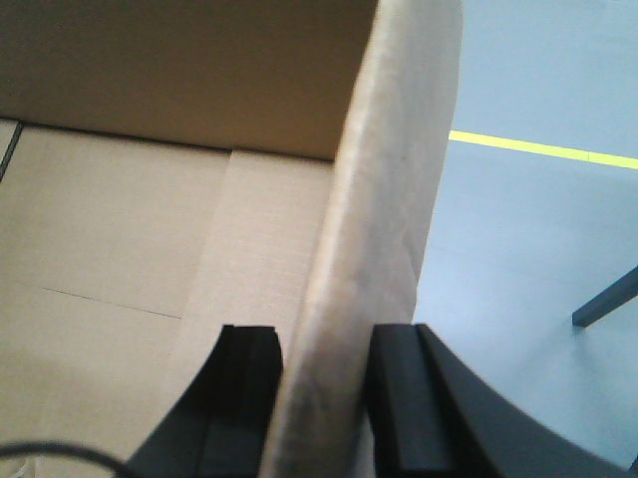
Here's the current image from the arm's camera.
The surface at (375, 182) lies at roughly 10.9 centimetres from the camera.
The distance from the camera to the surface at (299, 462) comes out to 8.5 centimetres.
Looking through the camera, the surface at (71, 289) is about 35.5 centimetres away.
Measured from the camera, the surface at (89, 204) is 37.5 centimetres away.
